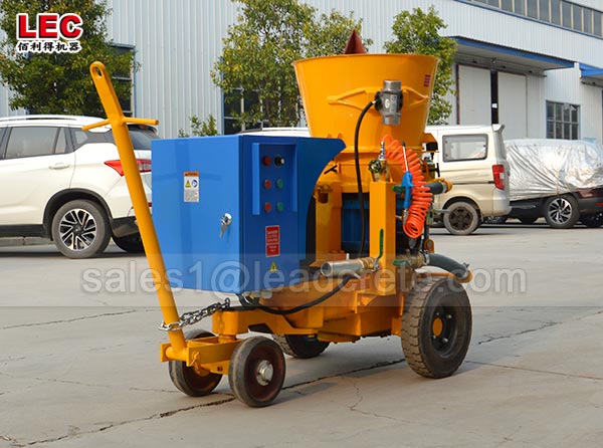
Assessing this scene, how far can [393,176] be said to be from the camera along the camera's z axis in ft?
18.6

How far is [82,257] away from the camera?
12.7 metres

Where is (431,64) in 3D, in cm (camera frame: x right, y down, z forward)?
(83, -102, 598)

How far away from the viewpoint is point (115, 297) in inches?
367

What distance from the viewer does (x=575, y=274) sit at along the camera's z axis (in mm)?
11219

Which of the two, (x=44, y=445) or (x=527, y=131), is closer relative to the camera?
(x=44, y=445)

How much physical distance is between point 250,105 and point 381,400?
66.9 feet

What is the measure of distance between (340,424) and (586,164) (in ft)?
55.9

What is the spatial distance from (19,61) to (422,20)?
13.2 meters

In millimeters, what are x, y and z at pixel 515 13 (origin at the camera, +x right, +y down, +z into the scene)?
(9230, -9100, 40312)

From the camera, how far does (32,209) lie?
12719 millimetres

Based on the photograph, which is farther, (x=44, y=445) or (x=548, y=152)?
(x=548, y=152)

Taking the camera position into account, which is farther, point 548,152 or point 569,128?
point 569,128

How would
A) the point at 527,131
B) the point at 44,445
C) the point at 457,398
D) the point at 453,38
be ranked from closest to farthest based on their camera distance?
the point at 44,445, the point at 457,398, the point at 453,38, the point at 527,131

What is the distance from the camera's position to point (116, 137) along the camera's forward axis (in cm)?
475

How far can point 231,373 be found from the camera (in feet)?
16.1

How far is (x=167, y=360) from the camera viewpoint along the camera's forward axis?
508 cm

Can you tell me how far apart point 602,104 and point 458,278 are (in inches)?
1809

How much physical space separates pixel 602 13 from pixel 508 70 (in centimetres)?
1140

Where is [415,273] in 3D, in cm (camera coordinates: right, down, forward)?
(72, 31, 587)

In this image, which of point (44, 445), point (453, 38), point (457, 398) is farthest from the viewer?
point (453, 38)

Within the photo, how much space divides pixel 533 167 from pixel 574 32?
90.1 ft

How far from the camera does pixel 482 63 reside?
126ft
